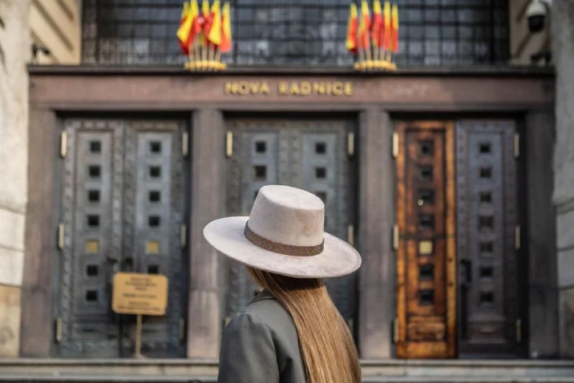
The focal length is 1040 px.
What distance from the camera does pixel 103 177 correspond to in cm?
1498

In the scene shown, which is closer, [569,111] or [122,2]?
[569,111]

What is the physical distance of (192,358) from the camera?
14.2 metres

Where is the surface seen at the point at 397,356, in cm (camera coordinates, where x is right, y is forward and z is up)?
(152, 1438, -227)

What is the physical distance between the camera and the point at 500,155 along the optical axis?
49.0ft

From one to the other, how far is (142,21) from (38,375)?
8571 mm

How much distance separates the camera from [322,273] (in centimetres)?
364

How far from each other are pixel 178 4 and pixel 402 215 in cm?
650

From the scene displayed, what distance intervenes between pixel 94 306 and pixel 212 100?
11.0 feet

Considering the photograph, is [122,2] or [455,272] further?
[122,2]

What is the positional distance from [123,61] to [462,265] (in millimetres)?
7485

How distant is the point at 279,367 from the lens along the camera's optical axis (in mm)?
3406

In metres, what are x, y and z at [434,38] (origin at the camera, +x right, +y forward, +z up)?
(2.63, 18.65, 2.74)

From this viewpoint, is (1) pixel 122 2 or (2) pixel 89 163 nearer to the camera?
(2) pixel 89 163

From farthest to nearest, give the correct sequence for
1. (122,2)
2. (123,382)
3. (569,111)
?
(122,2) > (569,111) > (123,382)

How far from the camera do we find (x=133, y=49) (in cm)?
1876

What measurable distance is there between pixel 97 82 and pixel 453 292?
587 cm

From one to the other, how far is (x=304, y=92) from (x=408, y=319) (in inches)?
139

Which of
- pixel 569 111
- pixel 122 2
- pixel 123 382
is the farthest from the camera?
pixel 122 2

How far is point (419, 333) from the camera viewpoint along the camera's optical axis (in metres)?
14.6

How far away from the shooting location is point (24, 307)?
14360 millimetres

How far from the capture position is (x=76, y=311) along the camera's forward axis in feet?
48.2

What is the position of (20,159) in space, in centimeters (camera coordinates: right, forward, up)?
(-368, 1438, 44)
